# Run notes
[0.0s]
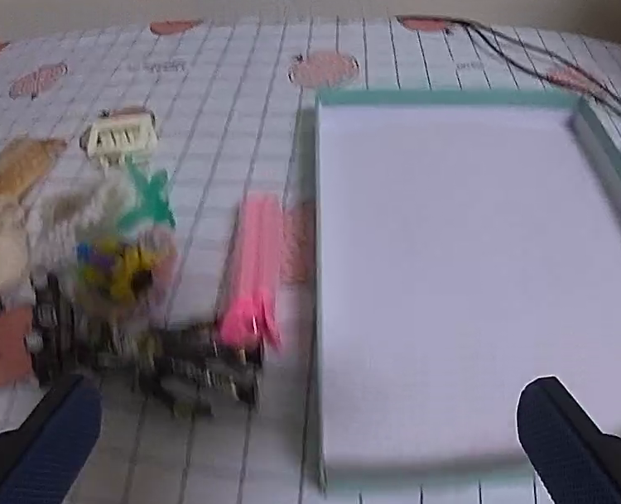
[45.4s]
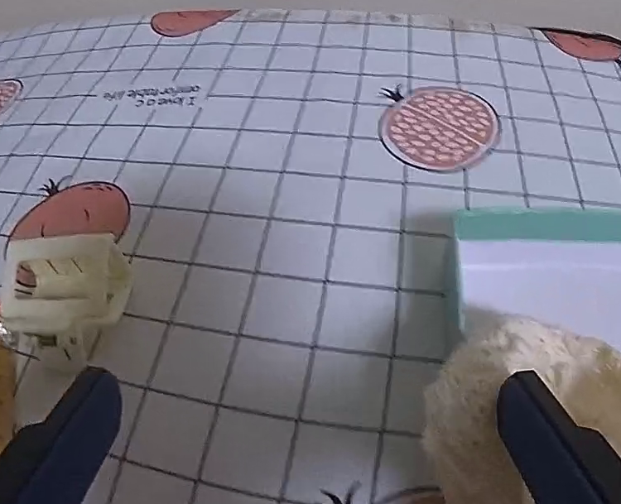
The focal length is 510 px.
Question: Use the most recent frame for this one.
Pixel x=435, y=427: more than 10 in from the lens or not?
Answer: No

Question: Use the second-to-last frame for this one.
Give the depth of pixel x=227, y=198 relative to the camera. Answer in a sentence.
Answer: It's roughly 14.0 in from the lens.

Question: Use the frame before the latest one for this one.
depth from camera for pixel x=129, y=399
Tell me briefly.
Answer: 10.3 in, roughly.

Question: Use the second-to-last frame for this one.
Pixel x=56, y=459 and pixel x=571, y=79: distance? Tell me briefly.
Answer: approx 20.7 in

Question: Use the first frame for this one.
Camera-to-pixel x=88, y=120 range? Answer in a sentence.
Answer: The camera is 17.0 in from pixel x=88, y=120.

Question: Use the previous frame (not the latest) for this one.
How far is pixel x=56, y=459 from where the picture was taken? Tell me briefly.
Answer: Close to 3.2 in.

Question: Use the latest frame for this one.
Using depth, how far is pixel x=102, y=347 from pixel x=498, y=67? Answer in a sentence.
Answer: It's about 10.6 in.

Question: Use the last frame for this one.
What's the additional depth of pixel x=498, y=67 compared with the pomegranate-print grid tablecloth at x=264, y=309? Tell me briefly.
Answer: 3.4 in behind.

